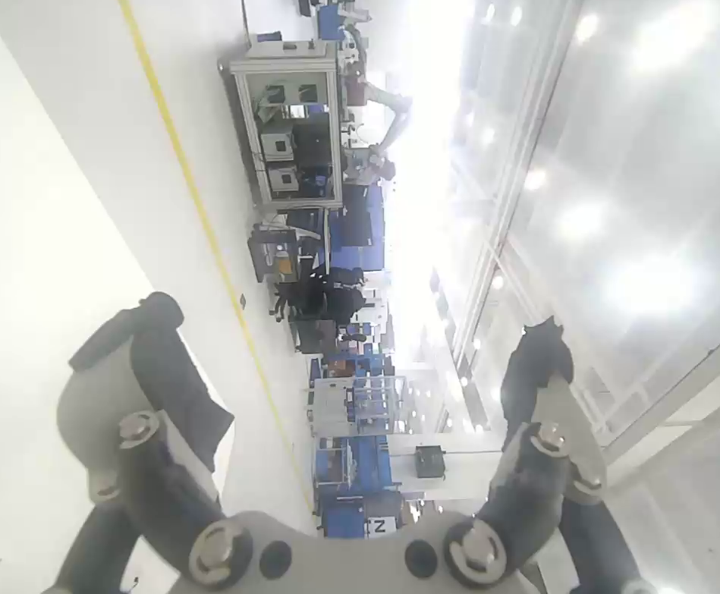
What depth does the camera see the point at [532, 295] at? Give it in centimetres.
541.5 centimetres
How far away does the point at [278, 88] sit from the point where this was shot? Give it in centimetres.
281.3 centimetres
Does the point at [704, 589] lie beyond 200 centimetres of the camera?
Yes
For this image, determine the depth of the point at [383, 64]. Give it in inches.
225.0 inches
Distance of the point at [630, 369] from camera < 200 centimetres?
No
